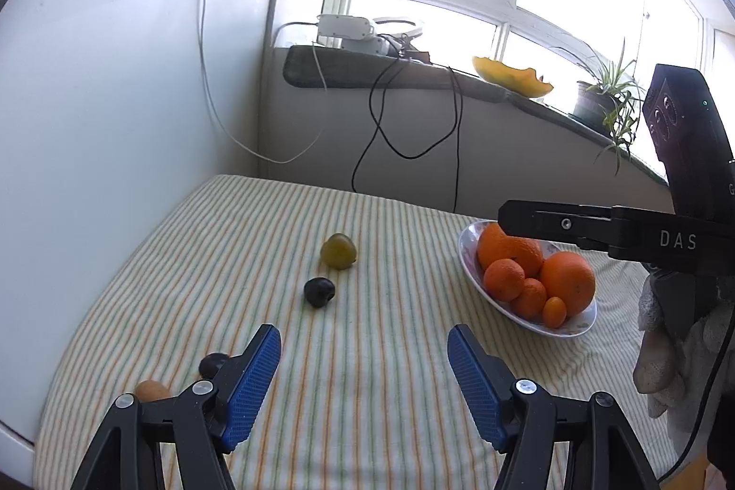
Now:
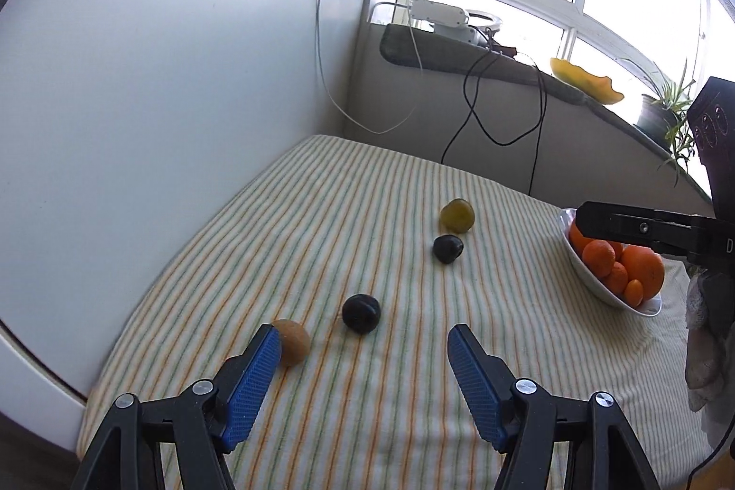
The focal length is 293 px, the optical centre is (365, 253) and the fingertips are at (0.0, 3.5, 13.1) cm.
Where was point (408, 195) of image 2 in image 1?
[291, 233]
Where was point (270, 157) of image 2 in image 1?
[165, 209]
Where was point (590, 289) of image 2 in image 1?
[502, 313]
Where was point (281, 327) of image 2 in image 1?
[144, 388]
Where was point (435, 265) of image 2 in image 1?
[304, 312]
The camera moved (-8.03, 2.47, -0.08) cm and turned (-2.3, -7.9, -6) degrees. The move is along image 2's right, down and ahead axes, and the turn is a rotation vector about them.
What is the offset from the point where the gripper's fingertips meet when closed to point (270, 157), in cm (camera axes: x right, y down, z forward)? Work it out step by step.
Match in image 1: (165, 209)
Lens distortion: too large to triangulate
Depth: about 32.0 cm
Right of the camera: about -11.2 cm
Down from the camera: about -11.4 cm
From the fingertips = (right, down, depth) - fingertips = (-11.2, -11.4, 32.0) - (0.0, 3.5, 13.1) = (-11.2, -14.9, 18.9) cm
Would the fingertips close on that exact spot? no
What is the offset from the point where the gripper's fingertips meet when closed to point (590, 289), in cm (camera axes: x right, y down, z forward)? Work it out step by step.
Match in image 1: (502, 313)
Lens distortion: too large to triangulate
Depth: about 23.8 cm
Right of the camera: about 23.6 cm
Down from the camera: about 3.7 cm
From the fingertips = (right, down, depth) - fingertips = (23.6, 3.7, 23.8) - (0.0, 3.5, 13.1) = (23.6, 0.2, 10.7) cm
Would the fingertips close on that exact spot? no
